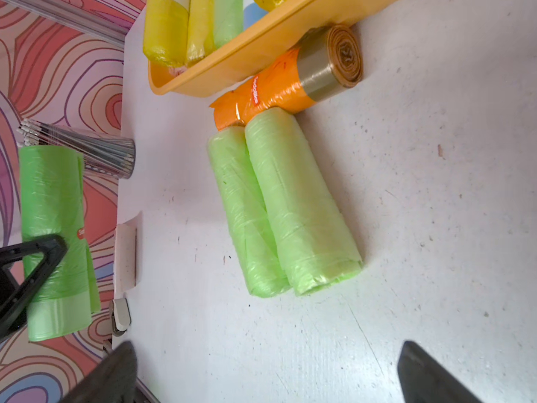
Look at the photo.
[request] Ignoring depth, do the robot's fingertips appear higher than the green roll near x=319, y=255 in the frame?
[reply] no
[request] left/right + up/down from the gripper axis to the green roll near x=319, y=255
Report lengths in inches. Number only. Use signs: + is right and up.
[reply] [1.3, -1.2]
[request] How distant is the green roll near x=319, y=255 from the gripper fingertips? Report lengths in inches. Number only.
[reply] 4.0
